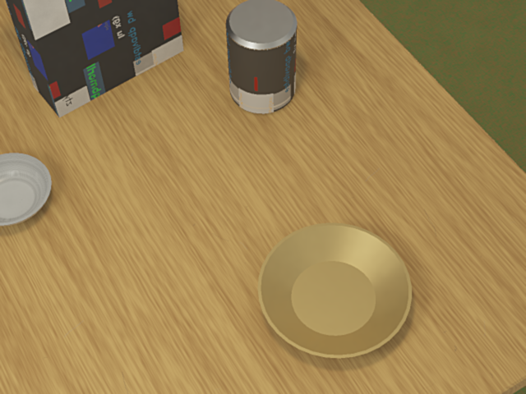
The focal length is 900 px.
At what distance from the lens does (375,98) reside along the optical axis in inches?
39.82

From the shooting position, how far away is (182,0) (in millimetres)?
1105

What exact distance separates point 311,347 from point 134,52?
399mm

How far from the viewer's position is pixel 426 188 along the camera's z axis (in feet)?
3.08

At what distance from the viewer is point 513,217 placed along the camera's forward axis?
36.14 inches

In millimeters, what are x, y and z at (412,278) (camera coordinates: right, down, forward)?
(146, 80, 879)

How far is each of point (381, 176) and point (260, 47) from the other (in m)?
0.19

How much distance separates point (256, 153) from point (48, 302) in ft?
0.88

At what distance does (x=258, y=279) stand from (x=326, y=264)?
75 mm

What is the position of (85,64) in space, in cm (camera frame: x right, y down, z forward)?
(-19.1, -14.3, 96.7)

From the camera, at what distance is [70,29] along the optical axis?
919mm

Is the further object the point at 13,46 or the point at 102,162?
the point at 13,46

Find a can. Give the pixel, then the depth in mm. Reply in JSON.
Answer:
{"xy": [261, 55], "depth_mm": 918}

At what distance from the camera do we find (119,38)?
3.196ft

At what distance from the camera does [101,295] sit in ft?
2.86

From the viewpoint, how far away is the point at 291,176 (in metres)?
0.95

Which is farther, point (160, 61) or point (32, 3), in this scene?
point (160, 61)

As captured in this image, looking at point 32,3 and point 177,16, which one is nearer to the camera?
point 32,3
